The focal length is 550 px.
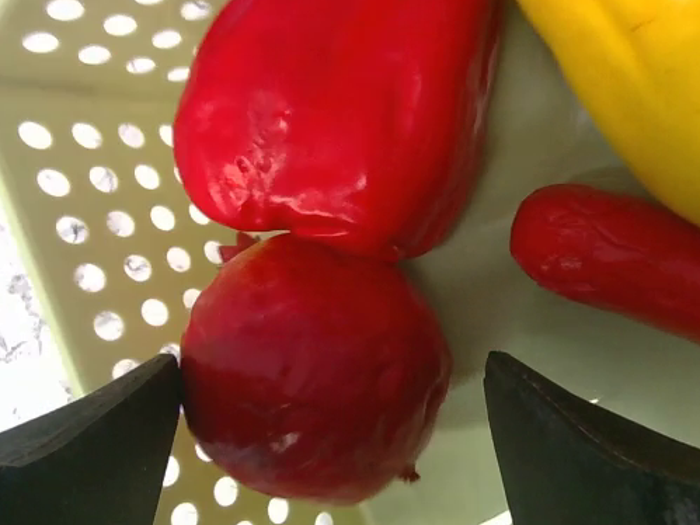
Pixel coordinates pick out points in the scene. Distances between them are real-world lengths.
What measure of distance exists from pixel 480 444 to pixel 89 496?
0.121 m

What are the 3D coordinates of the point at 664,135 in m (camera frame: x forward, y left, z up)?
(0.094, -0.054, 0.022)

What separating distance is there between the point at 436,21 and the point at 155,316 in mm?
117

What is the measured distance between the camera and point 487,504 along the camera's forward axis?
17.7cm

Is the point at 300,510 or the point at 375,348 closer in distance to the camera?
the point at 375,348

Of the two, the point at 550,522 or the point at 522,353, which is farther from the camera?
the point at 522,353

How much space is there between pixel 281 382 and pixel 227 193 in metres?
0.044

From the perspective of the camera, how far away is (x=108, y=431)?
101 mm

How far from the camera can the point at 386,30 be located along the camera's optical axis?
0.114 m

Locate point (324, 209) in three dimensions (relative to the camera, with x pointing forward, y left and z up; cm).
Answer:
(11.7, 0.5, 1.1)

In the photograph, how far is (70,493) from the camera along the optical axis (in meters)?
0.087

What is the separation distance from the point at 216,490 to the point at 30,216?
0.317ft

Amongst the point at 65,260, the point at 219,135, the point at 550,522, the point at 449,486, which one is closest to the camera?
the point at 550,522

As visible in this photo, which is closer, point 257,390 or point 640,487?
point 640,487

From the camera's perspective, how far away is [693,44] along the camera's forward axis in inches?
3.31

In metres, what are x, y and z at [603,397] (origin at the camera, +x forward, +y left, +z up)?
(0.152, -0.072, -0.038)

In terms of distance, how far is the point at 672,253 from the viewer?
0.111 metres

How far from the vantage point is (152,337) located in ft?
0.553

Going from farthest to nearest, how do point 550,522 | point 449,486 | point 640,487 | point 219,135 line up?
point 449,486 → point 219,135 → point 550,522 → point 640,487

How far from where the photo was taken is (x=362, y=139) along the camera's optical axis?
113 millimetres

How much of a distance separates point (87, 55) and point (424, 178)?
10.3 cm

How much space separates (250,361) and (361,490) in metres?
0.044

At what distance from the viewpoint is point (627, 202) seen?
0.120 metres
